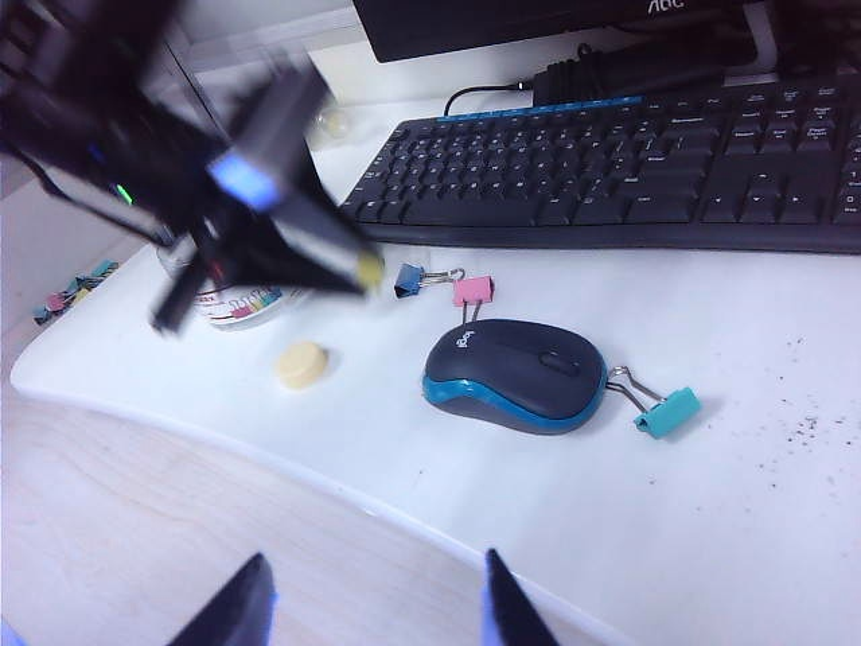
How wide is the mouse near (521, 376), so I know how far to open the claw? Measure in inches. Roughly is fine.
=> about 2 in
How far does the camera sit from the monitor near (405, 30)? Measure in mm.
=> about 533 mm
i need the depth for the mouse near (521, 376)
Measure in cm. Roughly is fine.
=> about 30 cm
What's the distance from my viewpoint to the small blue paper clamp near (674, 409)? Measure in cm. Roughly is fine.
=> about 27 cm
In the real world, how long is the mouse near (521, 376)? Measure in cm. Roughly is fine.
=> about 9 cm
